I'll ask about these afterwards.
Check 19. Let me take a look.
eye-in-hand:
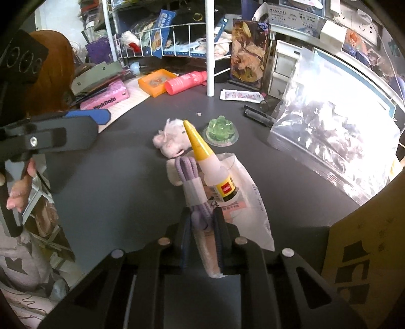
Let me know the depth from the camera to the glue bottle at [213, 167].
Looks like 11.6 cm.
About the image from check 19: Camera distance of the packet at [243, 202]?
Its depth is about 12.9 cm.
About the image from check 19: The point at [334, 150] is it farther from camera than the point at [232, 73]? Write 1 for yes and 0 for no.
0
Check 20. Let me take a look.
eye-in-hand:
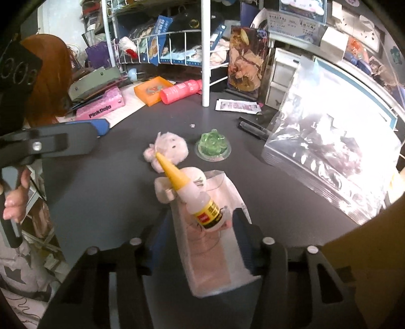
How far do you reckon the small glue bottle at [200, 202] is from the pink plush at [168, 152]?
My estimate is 7.9 cm.
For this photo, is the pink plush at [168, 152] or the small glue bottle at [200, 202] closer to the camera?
Pretty sure it's the small glue bottle.
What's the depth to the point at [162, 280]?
Maybe 10.9 cm.
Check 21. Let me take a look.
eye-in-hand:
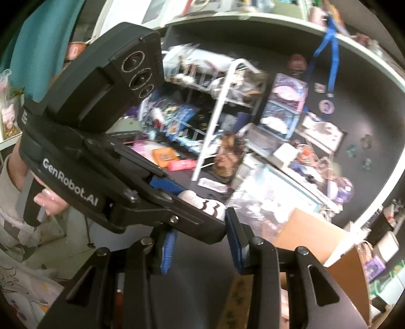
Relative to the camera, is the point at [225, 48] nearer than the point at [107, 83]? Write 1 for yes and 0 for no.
0
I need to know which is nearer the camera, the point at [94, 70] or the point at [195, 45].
The point at [94, 70] is nearer.
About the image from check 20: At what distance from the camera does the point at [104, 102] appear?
24.8 cm.
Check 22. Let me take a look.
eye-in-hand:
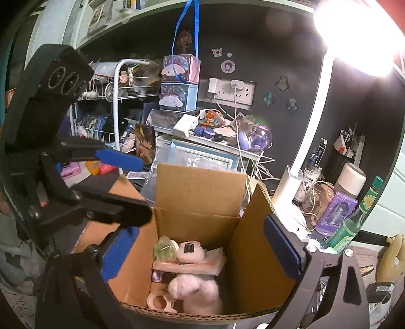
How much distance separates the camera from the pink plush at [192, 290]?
That's 16.5 cm.
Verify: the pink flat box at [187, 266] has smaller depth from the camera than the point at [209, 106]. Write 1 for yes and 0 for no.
1
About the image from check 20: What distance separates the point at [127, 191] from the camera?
Roughly 16.4 cm from the viewpoint.
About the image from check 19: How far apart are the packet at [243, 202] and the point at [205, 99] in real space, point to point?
They're about 20.6 cm apart.
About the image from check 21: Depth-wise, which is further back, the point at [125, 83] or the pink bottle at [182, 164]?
Farther: the pink bottle at [182, 164]
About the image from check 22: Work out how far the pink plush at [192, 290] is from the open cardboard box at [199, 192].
Best guess: 14.5 cm.
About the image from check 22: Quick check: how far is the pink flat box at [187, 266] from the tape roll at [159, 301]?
8.3 cm
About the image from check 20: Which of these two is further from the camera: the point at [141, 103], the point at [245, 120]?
That would be the point at [141, 103].
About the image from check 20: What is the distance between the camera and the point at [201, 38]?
16.7 cm from the camera.
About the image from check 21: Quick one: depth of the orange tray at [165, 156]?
I'd estimate 49.3 cm.
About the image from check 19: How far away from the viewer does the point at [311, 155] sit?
That's 16.3 cm.
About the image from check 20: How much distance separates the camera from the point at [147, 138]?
Approximately 21.8 cm.
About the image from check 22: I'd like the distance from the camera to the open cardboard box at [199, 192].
Roughly 22.2 cm from the viewpoint.
